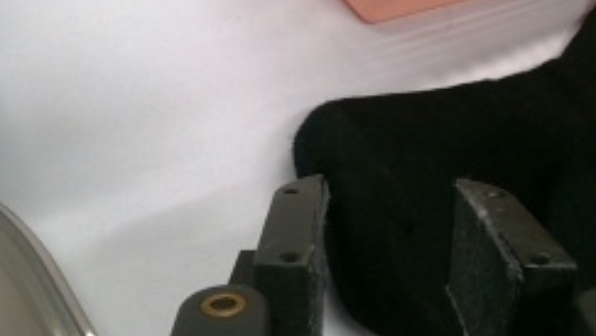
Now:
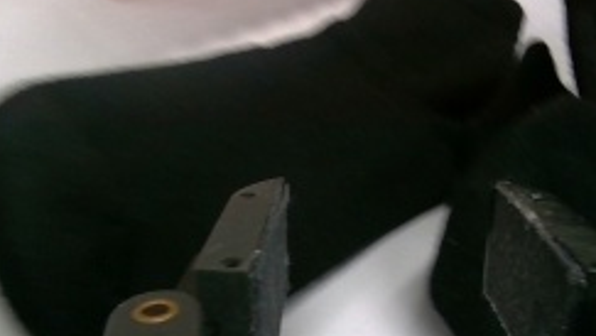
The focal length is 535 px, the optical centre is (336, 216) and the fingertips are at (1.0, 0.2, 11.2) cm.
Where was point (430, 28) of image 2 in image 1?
out of view
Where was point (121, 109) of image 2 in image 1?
[396, 131]
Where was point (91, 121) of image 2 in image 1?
[378, 141]
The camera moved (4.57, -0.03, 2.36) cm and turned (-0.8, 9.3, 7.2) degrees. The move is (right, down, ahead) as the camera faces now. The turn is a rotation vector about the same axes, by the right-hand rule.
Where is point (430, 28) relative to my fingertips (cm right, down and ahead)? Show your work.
Same point in image 1: out of view, so can't triangulate
Depth by eye ≈ 22.9 cm
Right of the camera = (x - centre x) × depth / focal length = (430 - 336) × 22.9 / 535 = 4.0 cm
Down from the camera = (y - centre y) × depth / focal length = (28 - 216) × 22.9 / 535 = -8.0 cm
Offset = (right, down, depth) - fingertips = (4.0, -8.0, 22.9) - (1.0, 0.2, 11.2) = (3.0, -8.2, 11.7) cm
Between the fingers? no
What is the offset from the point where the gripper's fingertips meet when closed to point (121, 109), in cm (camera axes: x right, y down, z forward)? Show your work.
Same point in image 1: (396, 131)
Lens distortion: small
With the camera's turn undone = (396, 131) rotated by (0.8, -9.3, -7.2) degrees = (298, 122)
Shift in x = 298 - 121 = 177 px
Pixels from centre = 298 - 336 = -38 px
Depth = (focal length × move right - pixels from centre × move ahead) / shift = (535 × 4.57 - (-38) × 2.36) / 177 = (2444.95 - (-89.68)) / 177 = 2534.63 / 177 = 14.3 cm
Right of the camera = (x - centre x) × depth / focal length = (121 - 336) × 14.3 / 535 = -5.7 cm
Down from the camera = (y - centre y) × depth / focal length = (109 - 216) × 14.3 / 535 = -2.9 cm
Offset = (right, down, depth) - fingertips = (-5.7, -2.9, 14.3) - (1.0, 0.2, 11.2) = (-6.7, -3.1, 3.1) cm
Between the fingers? no
